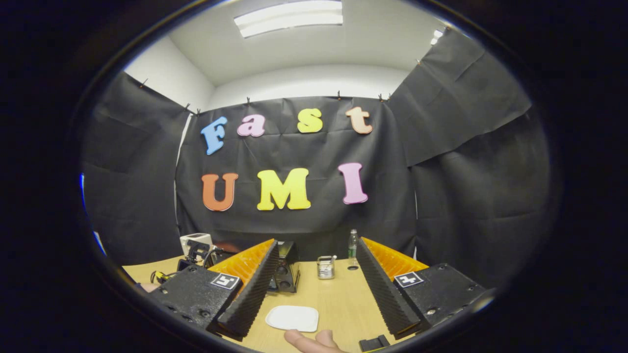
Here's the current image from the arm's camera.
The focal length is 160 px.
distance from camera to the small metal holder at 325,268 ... 57.7 centimeters
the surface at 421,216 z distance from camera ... 85.7 centimeters
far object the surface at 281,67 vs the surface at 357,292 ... the surface at 281,67
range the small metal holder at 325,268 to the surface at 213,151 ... 119.2 centimeters
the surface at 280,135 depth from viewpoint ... 113.3 centimeters
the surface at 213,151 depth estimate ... 104.8 centimeters
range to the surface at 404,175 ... 102.1 centimeters
